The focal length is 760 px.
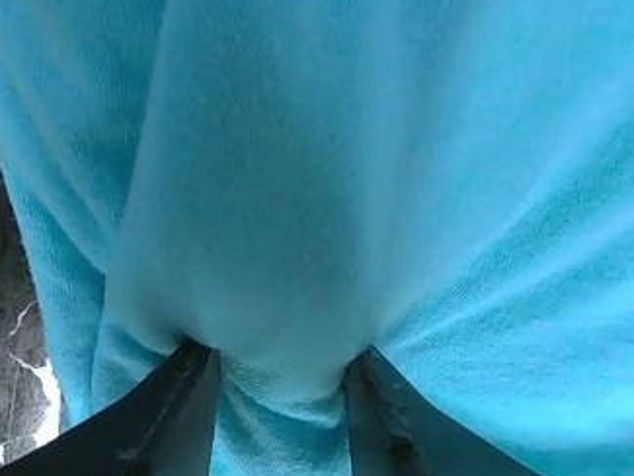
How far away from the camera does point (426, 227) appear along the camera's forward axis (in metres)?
0.129

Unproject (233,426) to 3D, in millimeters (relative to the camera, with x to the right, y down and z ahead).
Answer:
(-17, 37, 147)

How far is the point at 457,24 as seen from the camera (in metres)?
0.112

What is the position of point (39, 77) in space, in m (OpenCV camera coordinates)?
(-0.040, -0.023, 0.110)

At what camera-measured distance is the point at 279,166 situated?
11.6 centimetres

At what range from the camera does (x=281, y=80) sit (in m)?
0.109

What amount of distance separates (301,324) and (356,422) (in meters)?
0.021

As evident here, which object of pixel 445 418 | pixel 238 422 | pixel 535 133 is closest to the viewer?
pixel 445 418

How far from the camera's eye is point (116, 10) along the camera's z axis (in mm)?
105

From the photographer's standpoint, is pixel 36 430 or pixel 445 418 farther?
pixel 36 430

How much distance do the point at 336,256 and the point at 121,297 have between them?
36mm

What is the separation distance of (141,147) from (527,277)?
0.072m

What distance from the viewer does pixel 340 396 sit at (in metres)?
0.145

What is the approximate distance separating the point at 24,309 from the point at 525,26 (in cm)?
9.9

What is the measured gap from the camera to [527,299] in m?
0.142

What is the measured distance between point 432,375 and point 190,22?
8.3cm

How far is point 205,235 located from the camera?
12.0cm

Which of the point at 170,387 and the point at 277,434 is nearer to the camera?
the point at 170,387

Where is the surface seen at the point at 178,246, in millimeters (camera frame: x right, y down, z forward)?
(-22, 1, 120)

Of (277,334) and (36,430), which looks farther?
(36,430)

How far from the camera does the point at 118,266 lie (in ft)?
0.404

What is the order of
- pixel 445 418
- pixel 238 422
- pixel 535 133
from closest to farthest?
pixel 445 418, pixel 535 133, pixel 238 422
